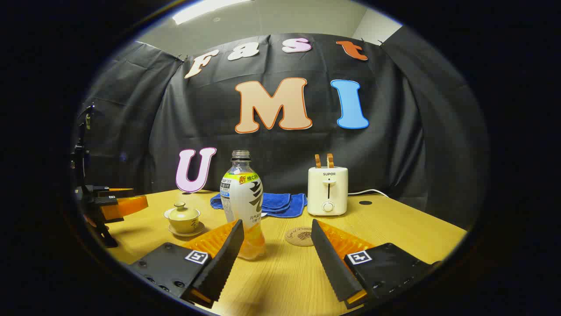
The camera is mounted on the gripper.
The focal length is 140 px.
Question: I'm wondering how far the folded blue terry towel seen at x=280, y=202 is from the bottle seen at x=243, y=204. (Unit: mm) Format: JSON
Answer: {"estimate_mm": 344}

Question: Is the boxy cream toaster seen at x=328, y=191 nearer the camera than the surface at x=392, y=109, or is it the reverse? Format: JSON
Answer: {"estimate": "boxy cream toaster seen at x=328, y=191"}

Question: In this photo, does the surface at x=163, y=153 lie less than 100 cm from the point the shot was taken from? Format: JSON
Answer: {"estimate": true}

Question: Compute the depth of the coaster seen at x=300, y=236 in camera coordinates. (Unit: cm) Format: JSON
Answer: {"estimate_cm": 26.6}

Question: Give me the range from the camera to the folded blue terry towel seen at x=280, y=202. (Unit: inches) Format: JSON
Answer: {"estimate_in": 19.2}

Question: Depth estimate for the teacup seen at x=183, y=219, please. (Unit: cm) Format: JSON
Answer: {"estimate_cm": 21.5}

